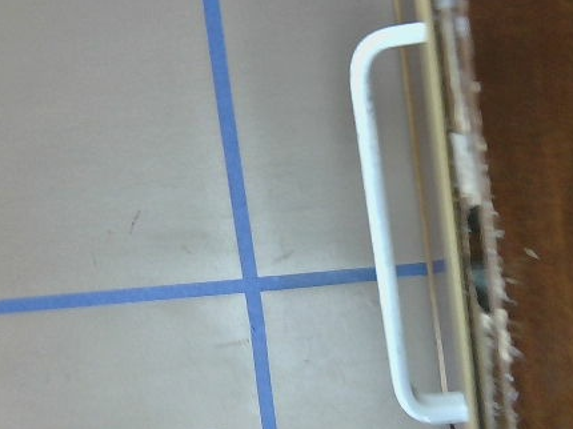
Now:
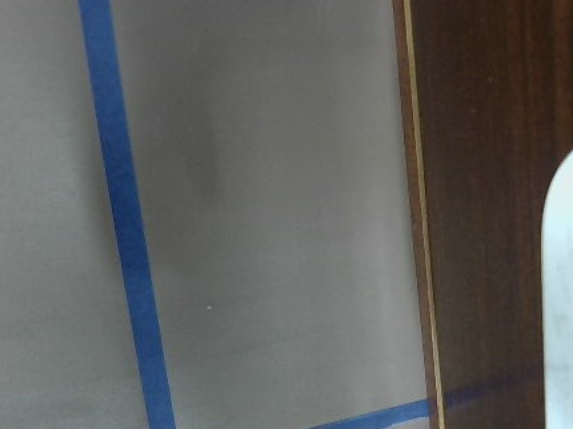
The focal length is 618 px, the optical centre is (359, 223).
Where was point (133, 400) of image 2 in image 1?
[230, 233]
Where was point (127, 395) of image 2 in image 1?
[226, 229]
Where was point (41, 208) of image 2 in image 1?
[182, 112]
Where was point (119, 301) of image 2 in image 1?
[222, 171]
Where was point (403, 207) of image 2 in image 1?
[404, 121]
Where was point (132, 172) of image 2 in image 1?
[231, 92]
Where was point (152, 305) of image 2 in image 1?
[241, 175]
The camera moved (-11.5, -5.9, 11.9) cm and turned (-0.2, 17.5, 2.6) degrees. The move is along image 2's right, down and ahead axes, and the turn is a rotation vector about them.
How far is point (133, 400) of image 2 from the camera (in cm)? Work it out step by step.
Same point in image 1: (230, 233)
Lens distortion: small
Without the rotation = (230, 233) rotated by (0.2, -17.5, -2.6) degrees = (13, 243)
Shift in y = 243 - 400 = -157 px
Pixels from centre = 243 - 223 = 20 px
Depth = (focal length * move down - pixels from centre * move ahead) / shift = (618 * (-5.9) - 20 * 11.9) / (-157) = (-3646.2 - 238) / (-157) = -3884.2 / (-157) = 24.7 cm
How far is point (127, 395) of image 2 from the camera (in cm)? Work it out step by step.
Same point in image 1: (226, 229)
Lens distortion: small
Without the rotation = (226, 229) rotated by (0.2, -17.5, -2.6) degrees = (8, 239)
Shift in y = 239 - 395 = -156 px
Pixels from centre = 239 - 223 = 16 px
Depth = (focal length * move down - pixels from centre * move ahead) / shift = (618 * (-5.9) - 16 * 11.9) / (-156) = (-3646.2 - 190.4) / (-156) = -3836.6 / (-156) = 24.6 cm
